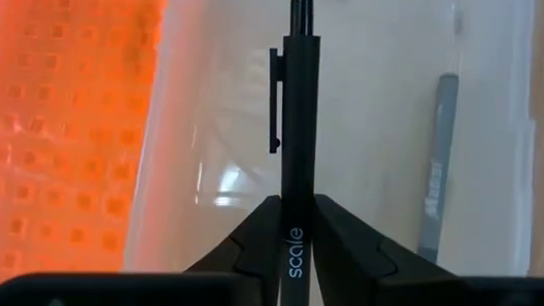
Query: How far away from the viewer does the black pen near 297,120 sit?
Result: 3.6 inches
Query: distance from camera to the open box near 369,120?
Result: 6.2 inches
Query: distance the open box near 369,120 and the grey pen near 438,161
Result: 1.4 inches
